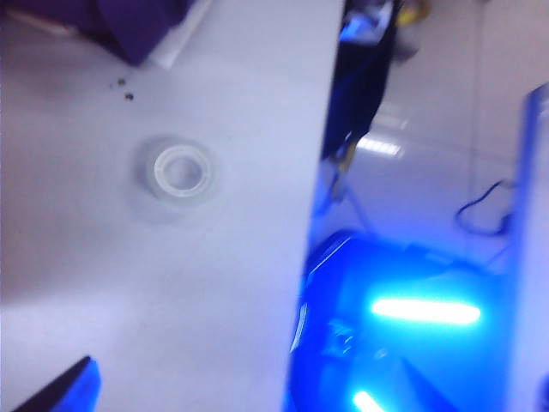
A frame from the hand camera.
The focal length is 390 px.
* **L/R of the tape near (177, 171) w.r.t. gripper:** left
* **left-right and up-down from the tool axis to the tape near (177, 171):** left by 6.7cm, then down by 3.4cm
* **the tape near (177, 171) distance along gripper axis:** 19.2cm
